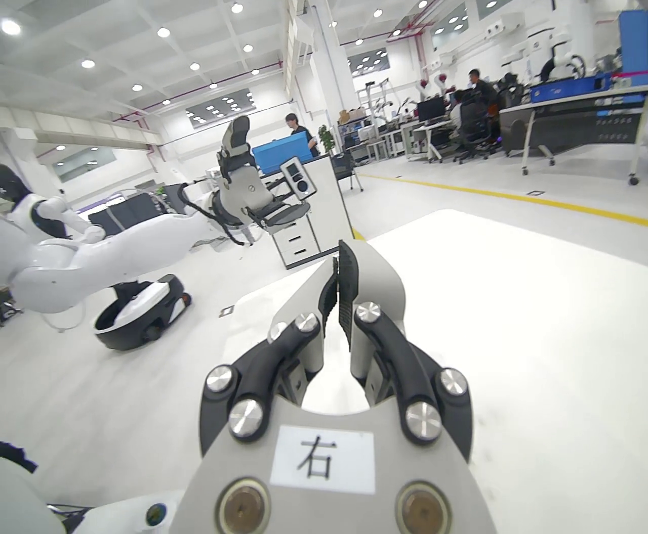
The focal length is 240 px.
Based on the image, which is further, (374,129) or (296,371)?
(374,129)

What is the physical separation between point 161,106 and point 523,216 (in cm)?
735.4

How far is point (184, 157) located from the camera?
18.963ft

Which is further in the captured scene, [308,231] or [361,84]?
[361,84]

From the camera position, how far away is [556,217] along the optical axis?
1.689 m

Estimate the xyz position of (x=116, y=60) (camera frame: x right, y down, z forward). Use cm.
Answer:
(-324.3, -302.6, 329.0)

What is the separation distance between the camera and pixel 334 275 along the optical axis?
114 millimetres

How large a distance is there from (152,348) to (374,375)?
8.700 ft

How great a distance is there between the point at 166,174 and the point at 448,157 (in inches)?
254.01

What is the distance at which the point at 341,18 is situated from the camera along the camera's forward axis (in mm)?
4876

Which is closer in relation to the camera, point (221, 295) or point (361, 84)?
point (221, 295)

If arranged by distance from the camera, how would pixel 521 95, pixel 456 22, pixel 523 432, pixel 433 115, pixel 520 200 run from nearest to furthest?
pixel 523 432 < pixel 520 200 < pixel 521 95 < pixel 433 115 < pixel 456 22

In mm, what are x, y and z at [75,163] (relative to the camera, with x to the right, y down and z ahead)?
(-5489, -2044, 4762)

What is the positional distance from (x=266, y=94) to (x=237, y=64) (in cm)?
92.3

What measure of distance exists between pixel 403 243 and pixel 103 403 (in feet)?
7.691

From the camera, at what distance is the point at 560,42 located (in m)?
2.428

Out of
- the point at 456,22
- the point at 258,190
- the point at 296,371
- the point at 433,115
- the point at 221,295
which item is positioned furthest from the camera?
the point at 456,22

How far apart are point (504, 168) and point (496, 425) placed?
151.01 inches

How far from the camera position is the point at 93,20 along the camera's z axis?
2.475 m

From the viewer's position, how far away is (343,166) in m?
4.733

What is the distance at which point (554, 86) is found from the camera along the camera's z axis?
2030 millimetres

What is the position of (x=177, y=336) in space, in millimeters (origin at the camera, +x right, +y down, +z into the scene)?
(-1332, 709, 2100)

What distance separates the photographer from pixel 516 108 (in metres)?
2.630
